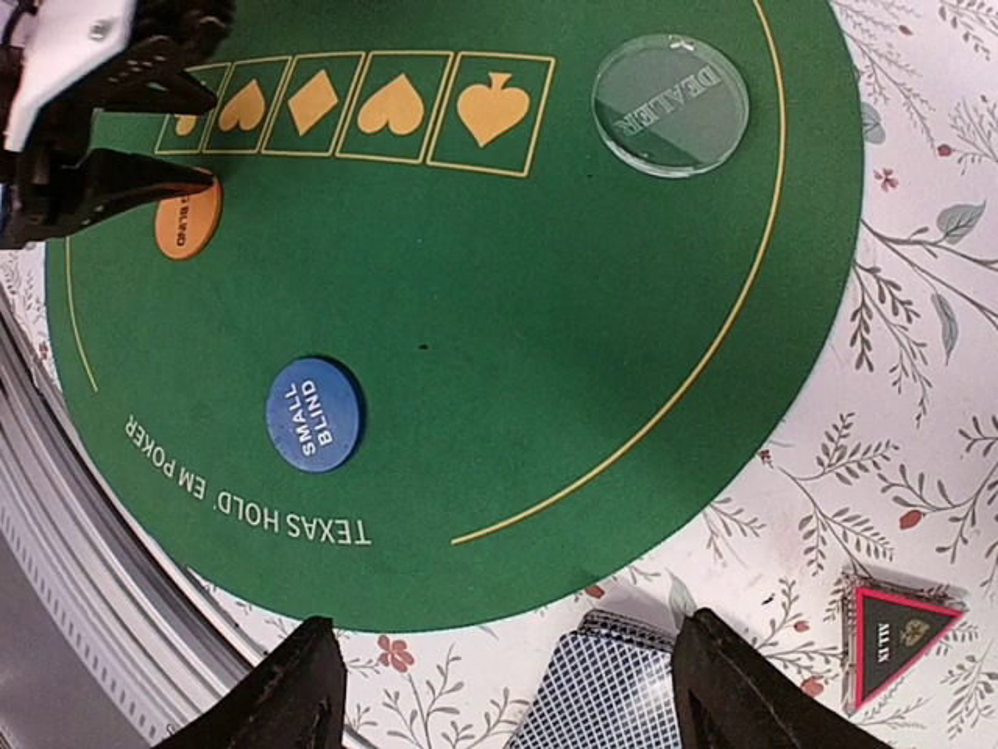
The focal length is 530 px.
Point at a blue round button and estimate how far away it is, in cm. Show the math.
Pixel: (314, 404)
Opposite edges: (314, 359), (314, 472)
Apparent size = 472 − 359 = 113 px
Actual size ≈ 4.7 cm
Depth = focal length × actual size / apparent size = 530 × 4.7 / 113 = 22.0 cm
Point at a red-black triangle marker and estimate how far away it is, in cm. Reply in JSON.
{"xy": [902, 628], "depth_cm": 15.0}
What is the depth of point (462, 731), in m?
0.202
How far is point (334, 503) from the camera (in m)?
0.213
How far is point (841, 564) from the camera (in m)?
0.167
